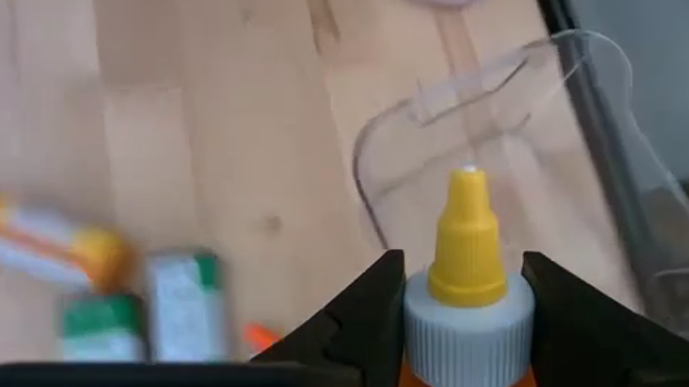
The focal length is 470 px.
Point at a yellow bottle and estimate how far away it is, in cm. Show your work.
Pixel: (13, 234)
Opposite edges: (24, 269), (44, 209)
Apparent size = √((44 − 24)² + (269 − 209)²) = 63 px
Physical size ≈ 3.4 cm
Depth = focal length × physical size ÷ apparent size = 470 × 3.4 ÷ 63 = 25.4 cm
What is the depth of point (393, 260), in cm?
9.9
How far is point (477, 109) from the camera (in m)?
0.359
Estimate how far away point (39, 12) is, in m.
0.309
